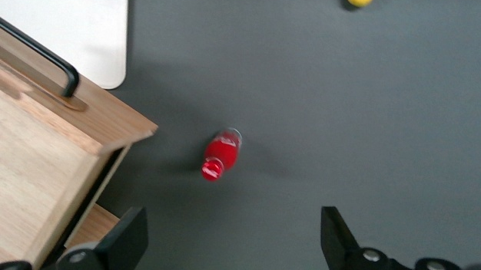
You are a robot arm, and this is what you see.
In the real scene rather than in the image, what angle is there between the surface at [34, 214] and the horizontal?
approximately 15°
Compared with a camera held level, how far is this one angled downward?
approximately 76°
